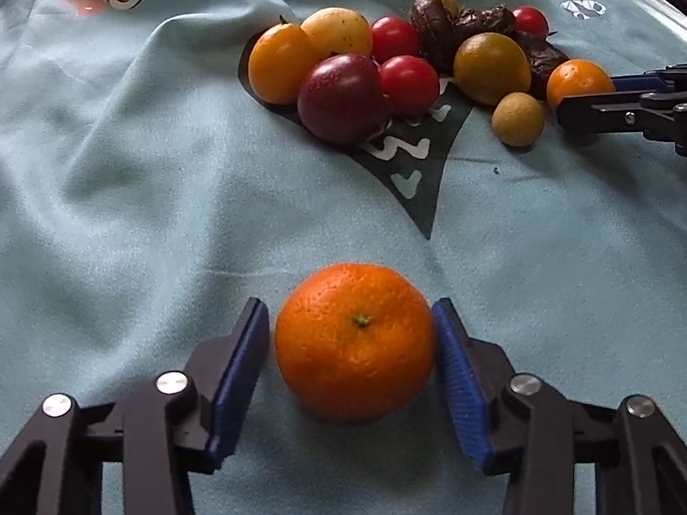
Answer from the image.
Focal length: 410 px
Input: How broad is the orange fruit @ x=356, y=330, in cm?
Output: 4.1
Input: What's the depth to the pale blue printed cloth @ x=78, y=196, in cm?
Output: 15.2
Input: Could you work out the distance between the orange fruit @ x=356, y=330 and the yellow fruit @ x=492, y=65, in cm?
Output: 14.7
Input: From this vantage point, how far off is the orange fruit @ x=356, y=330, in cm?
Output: 9.4
